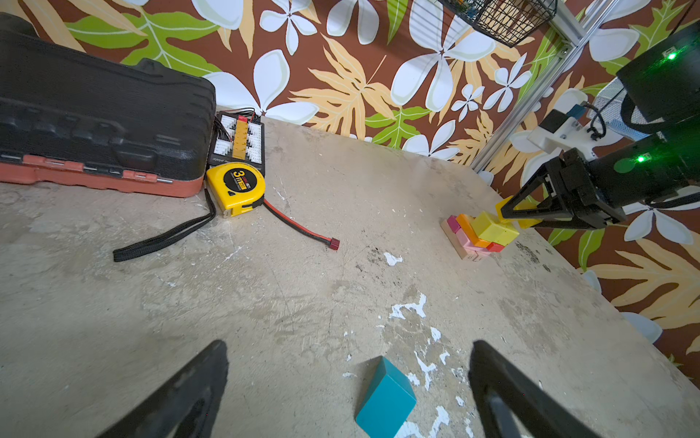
In millimetres, what are the coordinates of the tape measure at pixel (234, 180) in a camera-aligned frame (x right, y down, z forward) whose origin is the gripper's fingertip point? -127, -88, 181
